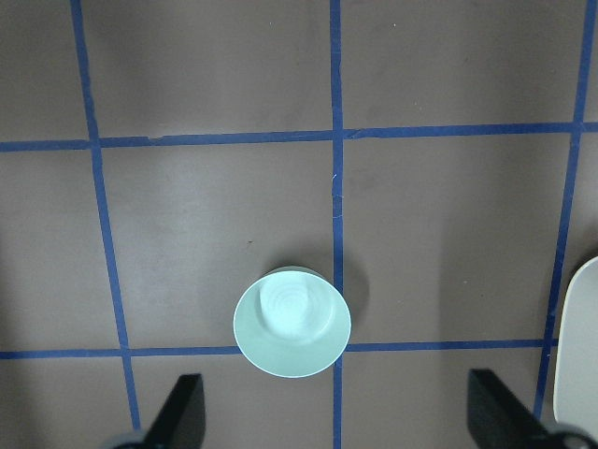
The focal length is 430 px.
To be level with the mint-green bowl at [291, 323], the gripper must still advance 12 inches.
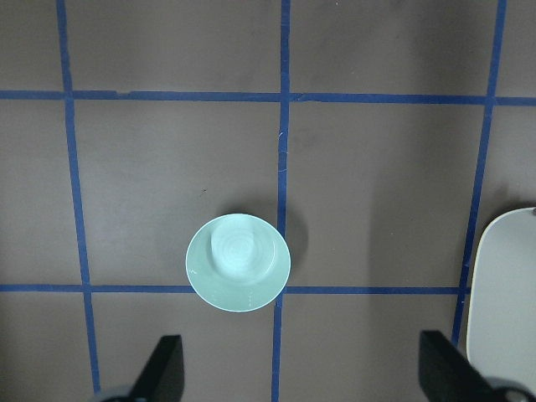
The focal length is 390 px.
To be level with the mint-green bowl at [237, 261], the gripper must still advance 13 inches.
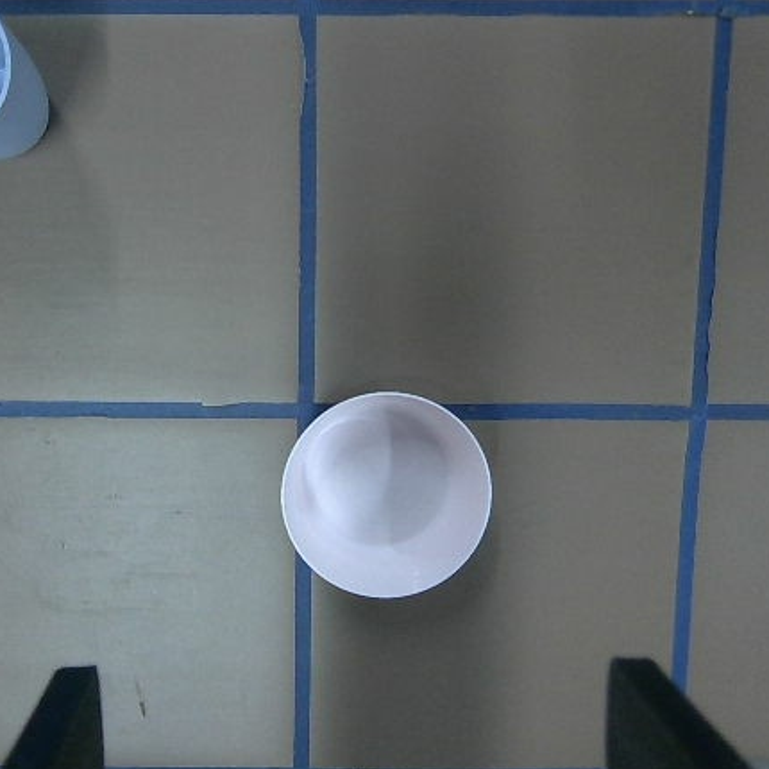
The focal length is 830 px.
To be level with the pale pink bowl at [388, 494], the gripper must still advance 14 inches.
